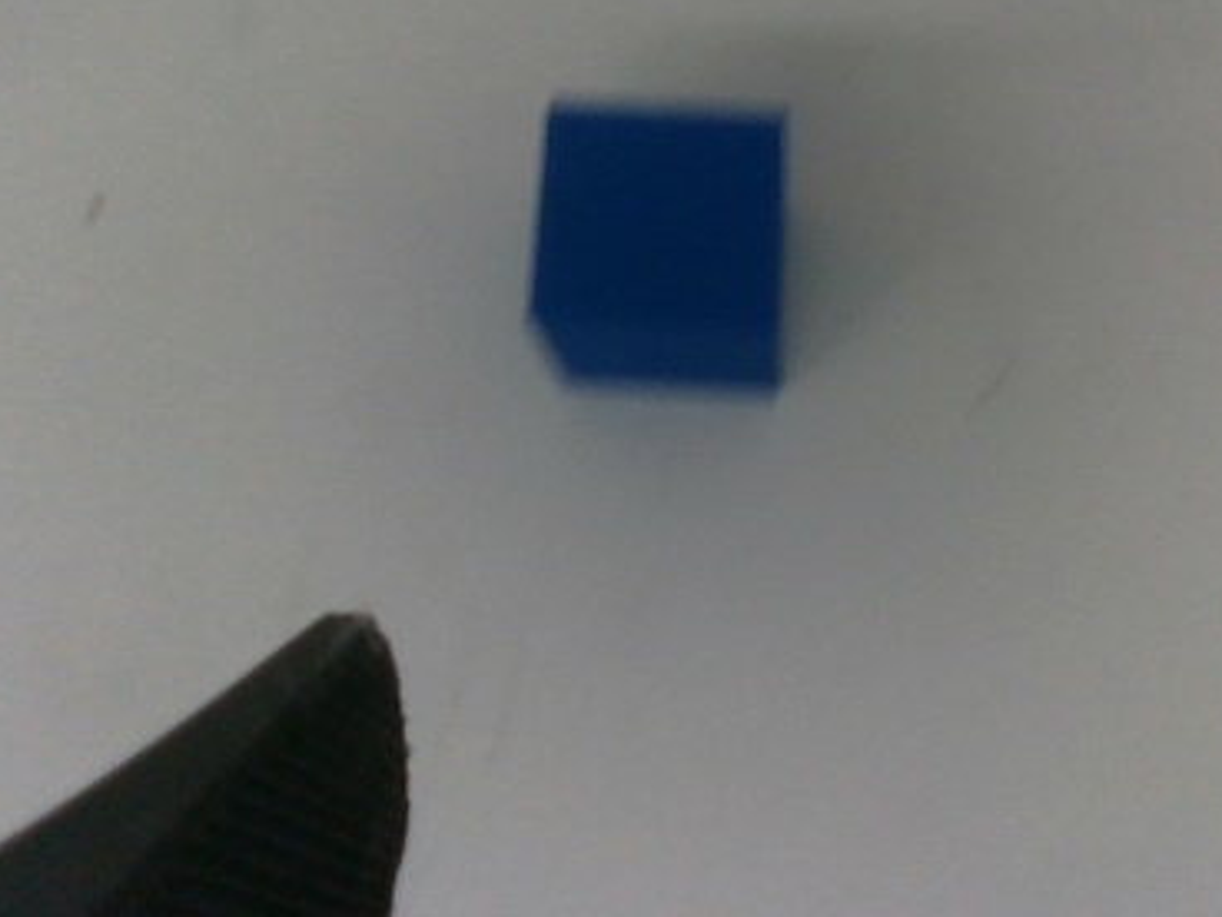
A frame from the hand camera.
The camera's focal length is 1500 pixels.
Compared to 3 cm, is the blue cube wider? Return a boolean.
True
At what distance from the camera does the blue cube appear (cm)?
30
